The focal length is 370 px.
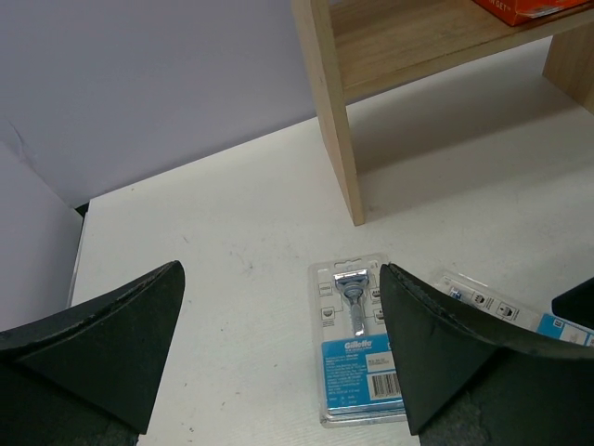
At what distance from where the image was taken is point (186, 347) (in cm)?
46.4

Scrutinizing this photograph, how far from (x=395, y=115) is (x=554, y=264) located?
0.346 m

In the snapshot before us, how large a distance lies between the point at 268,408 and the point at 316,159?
387 millimetres

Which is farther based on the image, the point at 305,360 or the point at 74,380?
the point at 305,360

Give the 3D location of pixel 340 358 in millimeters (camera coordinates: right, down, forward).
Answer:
(48, 138, 385)

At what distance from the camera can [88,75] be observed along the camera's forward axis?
53.8 centimetres

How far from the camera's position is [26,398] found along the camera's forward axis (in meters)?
0.063

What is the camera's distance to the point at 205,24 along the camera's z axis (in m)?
0.526

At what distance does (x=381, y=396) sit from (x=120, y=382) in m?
0.315

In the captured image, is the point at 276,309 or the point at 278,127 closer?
the point at 276,309

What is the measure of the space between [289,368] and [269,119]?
0.441 m

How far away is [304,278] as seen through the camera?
0.482 m

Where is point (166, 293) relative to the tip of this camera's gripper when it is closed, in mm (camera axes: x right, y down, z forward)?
(-40, 6, -21)

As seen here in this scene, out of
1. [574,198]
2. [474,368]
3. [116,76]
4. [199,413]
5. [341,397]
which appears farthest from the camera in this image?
[116,76]

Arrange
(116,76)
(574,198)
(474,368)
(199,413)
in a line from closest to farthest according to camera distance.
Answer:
(474,368)
(199,413)
(574,198)
(116,76)

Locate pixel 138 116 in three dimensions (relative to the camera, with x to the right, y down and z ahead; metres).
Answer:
(-0.260, -0.185, 0.604)

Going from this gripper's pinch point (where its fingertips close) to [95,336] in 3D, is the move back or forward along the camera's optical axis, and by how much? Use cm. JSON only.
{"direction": "back", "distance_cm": 6.5}

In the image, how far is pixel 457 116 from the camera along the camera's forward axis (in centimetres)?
59.5

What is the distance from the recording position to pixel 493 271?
42.4cm

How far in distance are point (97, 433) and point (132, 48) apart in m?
0.570

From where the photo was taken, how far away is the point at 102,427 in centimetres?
8.8

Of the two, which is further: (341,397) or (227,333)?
(227,333)

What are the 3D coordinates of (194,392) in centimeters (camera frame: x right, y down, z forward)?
(-11.8, 19.3, 42.5)

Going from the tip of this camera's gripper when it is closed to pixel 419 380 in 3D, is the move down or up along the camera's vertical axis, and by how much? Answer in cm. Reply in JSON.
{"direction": "down", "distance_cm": 2.6}

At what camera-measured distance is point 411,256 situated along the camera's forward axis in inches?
18.20

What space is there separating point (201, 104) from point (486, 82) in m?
0.493

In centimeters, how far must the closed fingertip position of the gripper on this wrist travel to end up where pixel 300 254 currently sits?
35.9
